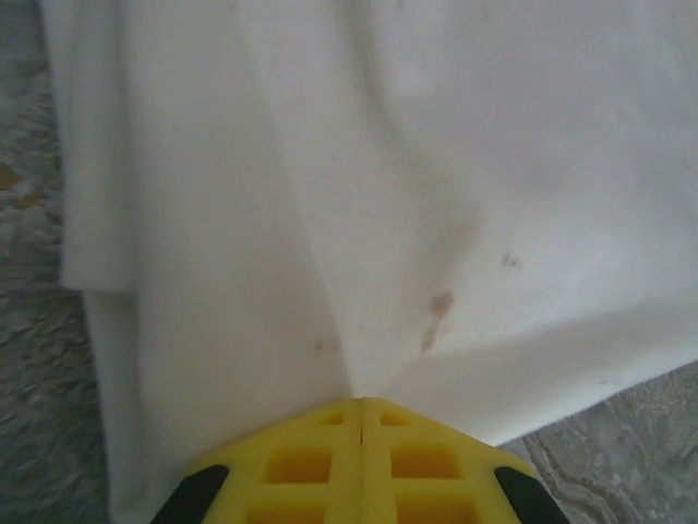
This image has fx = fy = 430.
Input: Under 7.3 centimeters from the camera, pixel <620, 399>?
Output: no
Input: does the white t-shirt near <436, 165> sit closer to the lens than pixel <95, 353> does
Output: no
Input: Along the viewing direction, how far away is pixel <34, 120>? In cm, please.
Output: 7.5 centimeters
